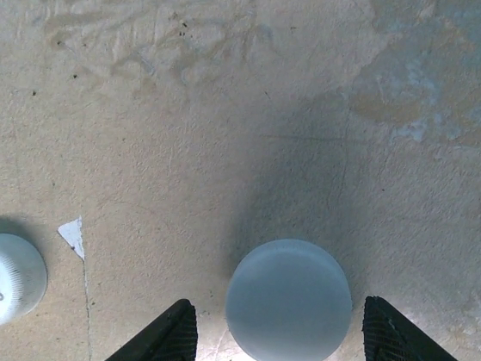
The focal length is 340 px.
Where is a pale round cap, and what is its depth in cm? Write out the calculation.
Location: (288, 302)
Edges: (226, 295), (351, 313)
Size in pixels = √((351 - 226)² + (313 - 295)²) = 126 px
Physical size ≈ 3.8 cm
Depth = focal length · physical size / size in pixels = 340 · 3.8 / 126 = 10.3 cm
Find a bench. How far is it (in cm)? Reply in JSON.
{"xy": [172, 101], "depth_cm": 11.1}
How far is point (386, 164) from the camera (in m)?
0.108
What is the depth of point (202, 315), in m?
0.117
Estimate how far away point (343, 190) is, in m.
0.110
